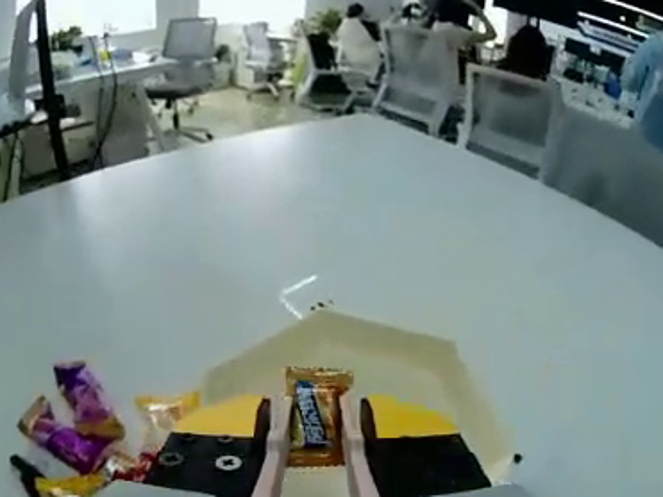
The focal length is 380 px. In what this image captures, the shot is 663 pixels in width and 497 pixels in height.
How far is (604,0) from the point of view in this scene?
12.418 ft

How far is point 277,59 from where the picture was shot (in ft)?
13.056

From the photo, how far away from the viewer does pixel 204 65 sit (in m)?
2.273

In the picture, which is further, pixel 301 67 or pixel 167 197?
pixel 301 67

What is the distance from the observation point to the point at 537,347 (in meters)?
0.335

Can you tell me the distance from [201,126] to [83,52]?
4.649ft

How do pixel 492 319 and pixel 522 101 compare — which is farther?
pixel 522 101

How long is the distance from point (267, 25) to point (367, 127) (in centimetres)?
384.0

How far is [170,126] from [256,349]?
2930 mm

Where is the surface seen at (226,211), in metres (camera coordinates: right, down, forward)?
(-0.143, -0.049, 0.498)

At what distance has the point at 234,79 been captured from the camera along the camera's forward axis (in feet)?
14.465

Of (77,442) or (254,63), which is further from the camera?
(254,63)

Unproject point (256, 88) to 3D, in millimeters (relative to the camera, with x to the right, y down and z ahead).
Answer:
(-895, -1912, 4189)

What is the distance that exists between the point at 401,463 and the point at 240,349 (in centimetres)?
26.2

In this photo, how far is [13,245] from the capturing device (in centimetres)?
38.1

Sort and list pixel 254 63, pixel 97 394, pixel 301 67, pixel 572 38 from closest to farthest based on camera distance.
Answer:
pixel 97 394 < pixel 301 67 < pixel 254 63 < pixel 572 38

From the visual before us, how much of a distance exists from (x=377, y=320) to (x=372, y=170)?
36.2 cm

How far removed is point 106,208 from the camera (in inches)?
18.97

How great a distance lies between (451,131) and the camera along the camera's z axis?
192.1 cm

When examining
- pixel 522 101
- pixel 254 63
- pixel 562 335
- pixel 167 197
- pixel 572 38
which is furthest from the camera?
pixel 572 38

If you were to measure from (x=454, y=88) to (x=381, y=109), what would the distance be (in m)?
0.498

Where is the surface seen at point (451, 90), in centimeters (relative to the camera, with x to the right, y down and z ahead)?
(63.2, -81.4, 178.2)

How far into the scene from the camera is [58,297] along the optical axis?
32.5cm
